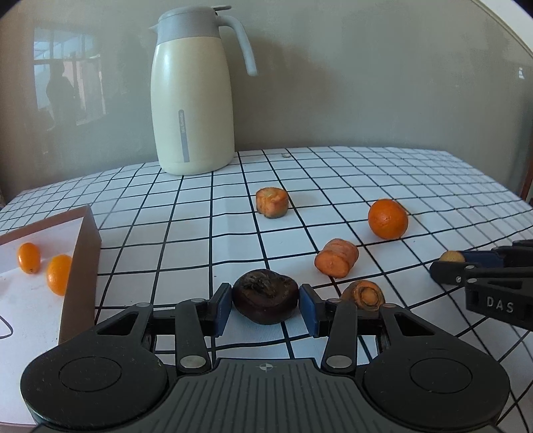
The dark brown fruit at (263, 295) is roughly 3.9 cm across.
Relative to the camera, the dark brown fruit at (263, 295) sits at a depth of 13.6 cm.
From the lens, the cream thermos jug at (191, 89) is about 30.1 cm away.
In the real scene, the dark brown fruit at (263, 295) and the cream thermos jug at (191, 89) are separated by 30.6 cm, point to point.
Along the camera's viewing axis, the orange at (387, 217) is 21.6 cm out.
